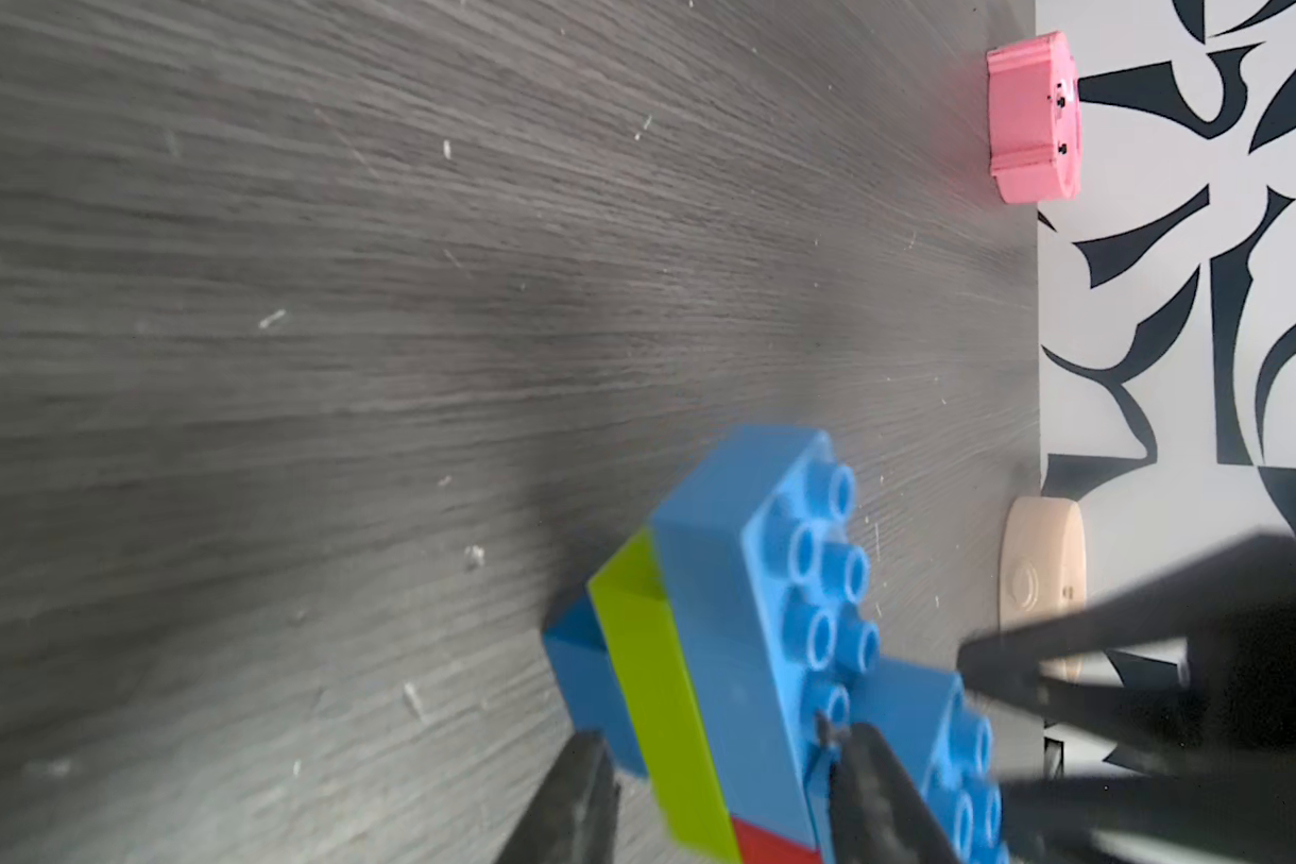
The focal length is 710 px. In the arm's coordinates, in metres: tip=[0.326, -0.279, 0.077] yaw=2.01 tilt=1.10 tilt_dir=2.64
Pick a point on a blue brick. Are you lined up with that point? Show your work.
Blue brick: at (767, 573)
Going straight down, the gripper lands at: (434, 686)
Offset right in the picture ≈ 0.012 m
Offset up in the picture ≈ 0.022 m
Picture right, in the arm's axes = (cos(yaw), sin(yaw)) = (cos(2.01), sin(2.01)) = (-0.425, 0.905)
Picture up, in the arm's axes = (-sin(yaw), cos(yaw)) = (-0.905, -0.425)
Move = offset right × picture right + offset up × picture up = 0.012 × (-0.425, 0.905) + 0.022 × (-0.905, -0.425) = (-0.025, 0.002) m
New position = tip + move = (0.326, -0.279) + (-0.025, 0.002) = (0.301, -0.277) m
Distance to move = √((-0.025)² + 0.002²) = 0.025 m
Lined up (within 0.02 m)? 0.025 ≥ 0.02, so no
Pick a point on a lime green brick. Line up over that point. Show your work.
Lime green brick: at (682, 768)
Going straight down, the gripper lands at: (434, 686)
Offset right in the picture ≈ 0.024 m
Offset up in the picture ≈ -0.014 m
Picture right, in the arm's axes = (cos(yaw), sin(yaw)) = (cos(2.01), sin(2.01)) = (-0.425, 0.905)
Picture up, in the arm's axes = (-sin(yaw), cos(yaw)) = (-0.905, -0.425)
Move = offset right × picture right + offset up × picture up = 0.024 × (-0.425, 0.905) + (-0.014) × (-0.905, -0.425) = (0.002, 0.028) m
New position = tip + move = (0.326, -0.279) + (0.002, 0.028) = (0.328, -0.251) m
Distance to move = √(0.002² + 0.028²) = 0.028 m
Lined up already (within 0.02 m)? 0.028 ≥ 0.02, so no
